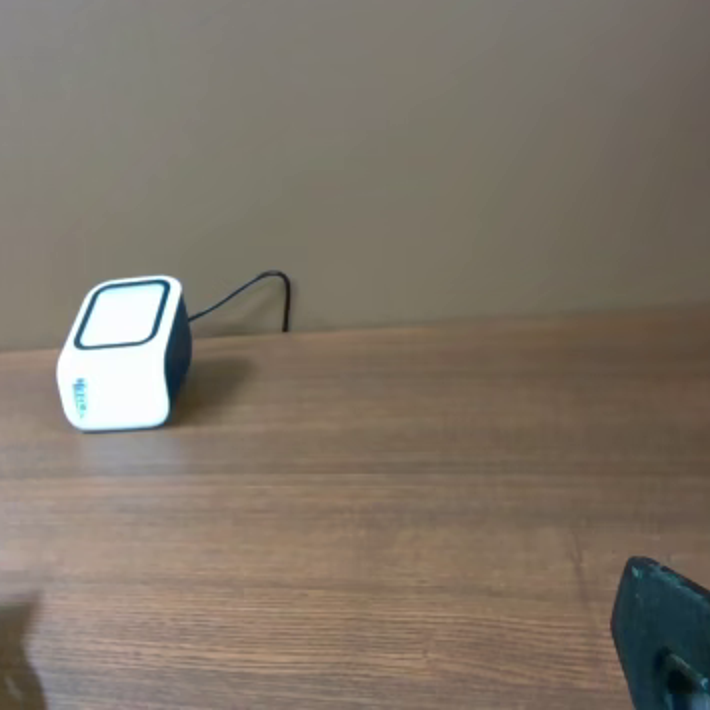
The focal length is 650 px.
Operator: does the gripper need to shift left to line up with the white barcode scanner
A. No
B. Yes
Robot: B.
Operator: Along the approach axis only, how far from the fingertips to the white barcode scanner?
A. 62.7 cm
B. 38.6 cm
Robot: B.
